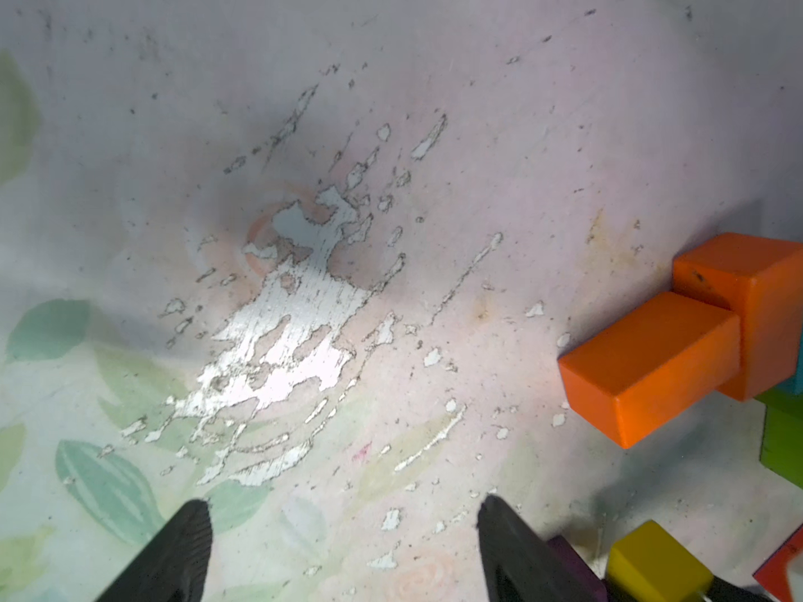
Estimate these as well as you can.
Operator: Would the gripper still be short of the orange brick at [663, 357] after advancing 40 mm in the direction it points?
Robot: Yes.
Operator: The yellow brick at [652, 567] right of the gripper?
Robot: Yes.
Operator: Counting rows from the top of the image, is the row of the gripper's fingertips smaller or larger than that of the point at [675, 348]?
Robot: Larger.
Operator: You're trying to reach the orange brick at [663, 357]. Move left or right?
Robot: Right.
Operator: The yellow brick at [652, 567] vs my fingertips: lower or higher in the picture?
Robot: Lower.
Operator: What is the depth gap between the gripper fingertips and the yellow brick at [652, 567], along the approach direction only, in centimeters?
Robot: 4.1 cm.
